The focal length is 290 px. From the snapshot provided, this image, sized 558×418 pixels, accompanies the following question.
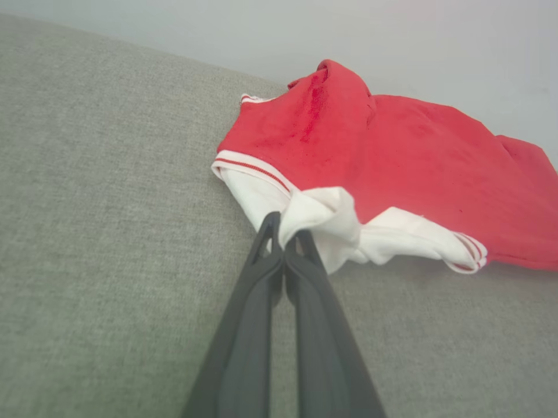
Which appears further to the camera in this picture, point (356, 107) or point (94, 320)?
point (356, 107)

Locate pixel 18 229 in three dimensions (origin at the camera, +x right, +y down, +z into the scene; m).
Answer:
(-0.119, 0.009, 0.133)

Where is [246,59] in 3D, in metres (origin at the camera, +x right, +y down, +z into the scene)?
(-0.050, -0.229, 0.429)

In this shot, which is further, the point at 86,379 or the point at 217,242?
the point at 217,242

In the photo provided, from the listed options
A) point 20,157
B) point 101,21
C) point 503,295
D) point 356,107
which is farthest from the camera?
point 101,21

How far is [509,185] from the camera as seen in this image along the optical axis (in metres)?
0.284

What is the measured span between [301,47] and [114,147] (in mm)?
340

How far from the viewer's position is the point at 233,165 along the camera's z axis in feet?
0.569

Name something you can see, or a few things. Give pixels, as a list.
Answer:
- white cloth [325,217]

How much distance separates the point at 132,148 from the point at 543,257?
32.3 cm

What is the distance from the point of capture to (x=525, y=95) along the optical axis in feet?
1.553

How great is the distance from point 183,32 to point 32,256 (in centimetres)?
38.5

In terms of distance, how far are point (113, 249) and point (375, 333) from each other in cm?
13.8

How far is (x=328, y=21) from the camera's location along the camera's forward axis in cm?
38.7

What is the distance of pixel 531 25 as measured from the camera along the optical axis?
383 millimetres

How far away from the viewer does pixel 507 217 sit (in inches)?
9.79

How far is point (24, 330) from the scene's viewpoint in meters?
0.112

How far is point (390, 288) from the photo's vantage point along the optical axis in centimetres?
17.1
